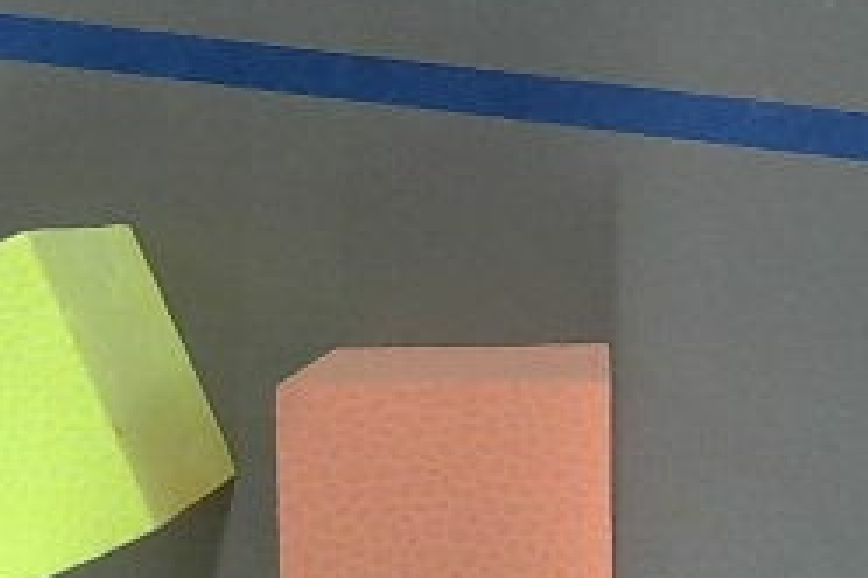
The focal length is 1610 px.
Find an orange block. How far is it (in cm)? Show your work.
Position in the image: (446, 474)
Edge pixels: (281, 528), (610, 528)
Span in the image = 610 - 281 = 329 px
Real span ≈ 6.0 cm
Depth = focal length × real span / span in the image = 1610 × 6.0 / 329 = 29.4 cm
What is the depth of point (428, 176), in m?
0.351
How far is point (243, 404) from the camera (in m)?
0.356
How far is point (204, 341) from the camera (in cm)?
35.6
